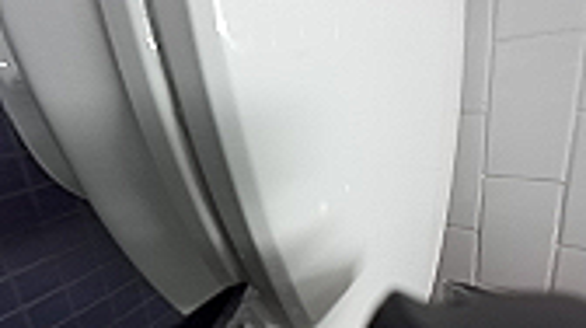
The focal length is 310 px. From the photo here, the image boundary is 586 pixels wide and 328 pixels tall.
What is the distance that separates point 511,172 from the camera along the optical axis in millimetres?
382

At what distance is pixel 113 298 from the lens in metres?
0.519

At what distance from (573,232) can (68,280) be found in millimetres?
681

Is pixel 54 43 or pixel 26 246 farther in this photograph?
pixel 26 246

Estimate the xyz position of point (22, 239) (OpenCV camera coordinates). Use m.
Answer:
(-0.360, 0.090, 0.419)

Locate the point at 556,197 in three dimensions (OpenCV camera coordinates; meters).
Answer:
(0.316, 0.029, 0.366)

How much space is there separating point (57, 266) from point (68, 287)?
0.038 metres

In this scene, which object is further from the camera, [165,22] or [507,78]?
[507,78]

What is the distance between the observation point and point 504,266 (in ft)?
1.327

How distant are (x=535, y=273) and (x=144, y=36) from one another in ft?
1.610

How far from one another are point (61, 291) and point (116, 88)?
1.628ft

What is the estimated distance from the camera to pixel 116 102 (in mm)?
106

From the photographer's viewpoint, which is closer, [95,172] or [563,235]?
[95,172]

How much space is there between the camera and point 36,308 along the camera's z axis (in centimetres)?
43.5

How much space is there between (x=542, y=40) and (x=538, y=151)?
0.420ft

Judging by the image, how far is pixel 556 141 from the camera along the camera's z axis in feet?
1.178

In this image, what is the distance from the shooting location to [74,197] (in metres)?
0.466

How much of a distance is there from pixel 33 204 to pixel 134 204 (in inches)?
16.29

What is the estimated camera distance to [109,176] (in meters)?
0.126

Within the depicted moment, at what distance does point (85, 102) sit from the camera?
11.2 cm

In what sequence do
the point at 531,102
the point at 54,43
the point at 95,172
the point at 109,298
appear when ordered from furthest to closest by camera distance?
1. the point at 109,298
2. the point at 531,102
3. the point at 95,172
4. the point at 54,43

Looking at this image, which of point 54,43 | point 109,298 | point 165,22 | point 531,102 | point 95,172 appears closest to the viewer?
point 165,22

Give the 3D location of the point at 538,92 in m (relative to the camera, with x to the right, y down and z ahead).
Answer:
(0.290, -0.093, 0.359)
